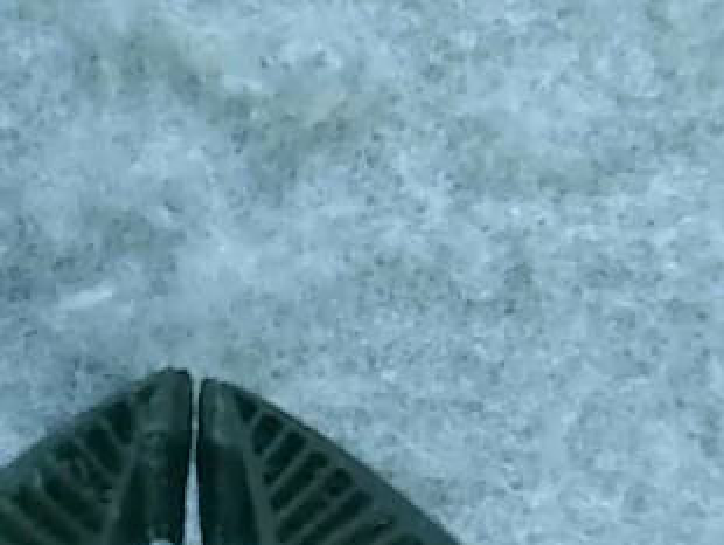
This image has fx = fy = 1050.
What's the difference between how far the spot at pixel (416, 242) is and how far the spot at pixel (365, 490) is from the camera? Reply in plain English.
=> In this image, the spot at pixel (416, 242) is behind the spot at pixel (365, 490) by roughly 31 millimetres.
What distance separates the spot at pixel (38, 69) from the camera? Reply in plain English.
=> The picture puts the spot at pixel (38, 69) at a depth of 137 millimetres.
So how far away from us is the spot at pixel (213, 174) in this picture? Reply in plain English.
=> The spot at pixel (213, 174) sits 137 millimetres from the camera.
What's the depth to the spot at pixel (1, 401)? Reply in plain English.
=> The range from the camera to the spot at pixel (1, 401) is 133 millimetres.
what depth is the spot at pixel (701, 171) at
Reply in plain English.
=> In this image, the depth of the spot at pixel (701, 171) is roughly 141 millimetres.
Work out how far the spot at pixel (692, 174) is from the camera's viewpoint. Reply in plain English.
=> Looking through the camera, the spot at pixel (692, 174) is about 141 millimetres away.
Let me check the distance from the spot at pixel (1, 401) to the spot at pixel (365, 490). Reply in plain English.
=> The spot at pixel (365, 490) lies at a distance from the spot at pixel (1, 401) of about 53 millimetres.
